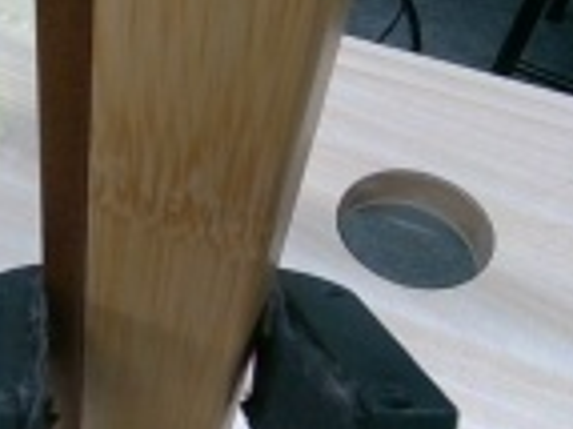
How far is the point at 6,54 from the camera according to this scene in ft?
1.08

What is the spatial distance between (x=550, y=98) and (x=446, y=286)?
0.10 meters

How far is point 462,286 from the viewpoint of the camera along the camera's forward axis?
0.29m

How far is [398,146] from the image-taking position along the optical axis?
32.7 cm

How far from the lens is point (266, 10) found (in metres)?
0.06

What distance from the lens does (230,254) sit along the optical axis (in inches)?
3.10

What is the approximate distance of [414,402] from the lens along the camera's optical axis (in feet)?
0.25

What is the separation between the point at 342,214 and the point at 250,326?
21.7 cm

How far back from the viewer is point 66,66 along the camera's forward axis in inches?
2.77

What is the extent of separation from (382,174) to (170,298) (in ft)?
0.78

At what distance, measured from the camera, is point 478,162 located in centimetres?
32.7

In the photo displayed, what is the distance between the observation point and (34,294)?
89mm

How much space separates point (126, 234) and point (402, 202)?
9.66 inches

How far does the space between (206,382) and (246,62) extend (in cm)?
3.8

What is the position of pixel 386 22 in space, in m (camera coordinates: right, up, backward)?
(0.139, 0.286, -1.404)

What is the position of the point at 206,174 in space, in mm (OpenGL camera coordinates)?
(-7, 3, -73)

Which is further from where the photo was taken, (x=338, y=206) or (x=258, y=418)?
(x=338, y=206)

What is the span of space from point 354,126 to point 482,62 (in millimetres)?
1085

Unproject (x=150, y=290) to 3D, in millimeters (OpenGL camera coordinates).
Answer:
(-13, -7, -83)
